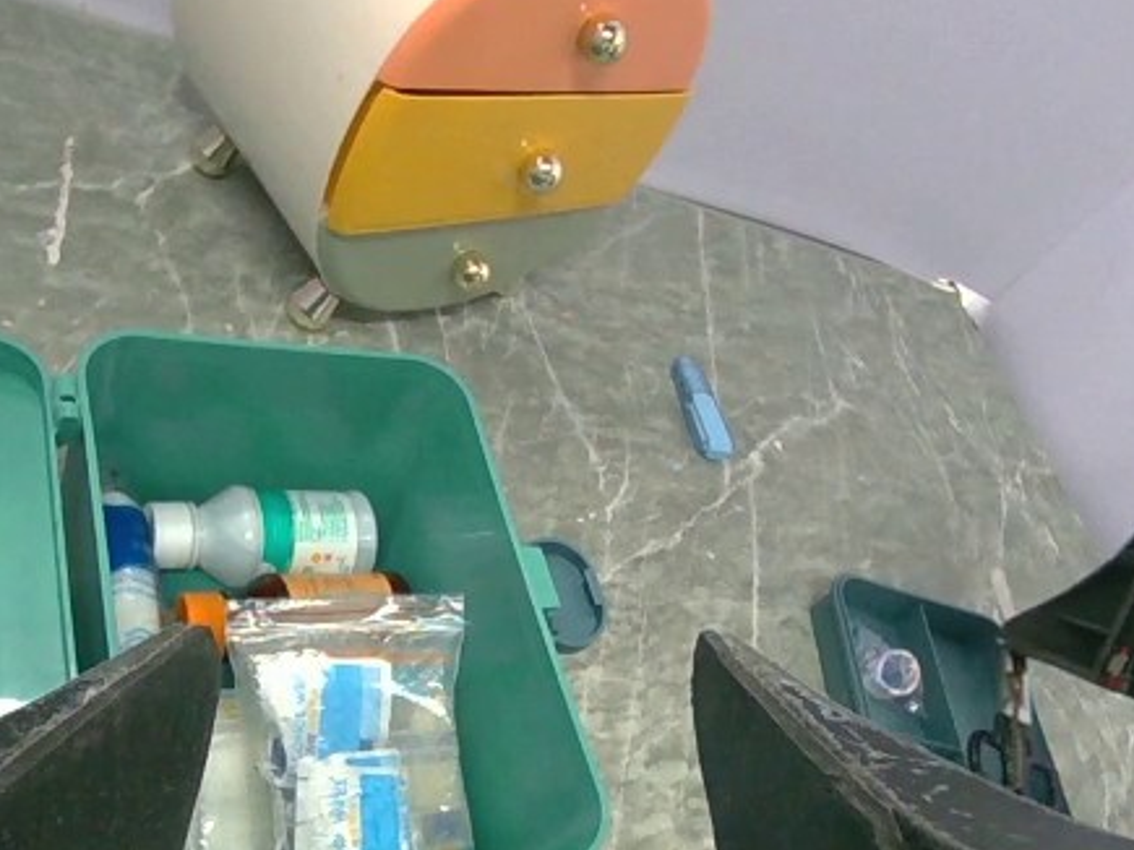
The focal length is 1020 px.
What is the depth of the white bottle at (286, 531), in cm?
45.0
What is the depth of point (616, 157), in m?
0.572
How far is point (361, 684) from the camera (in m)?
0.380
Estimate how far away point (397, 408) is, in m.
0.448
